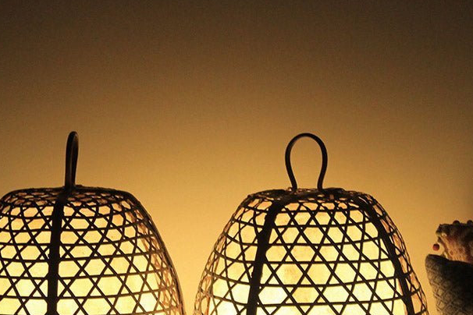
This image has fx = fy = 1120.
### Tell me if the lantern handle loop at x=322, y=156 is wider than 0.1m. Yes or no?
No

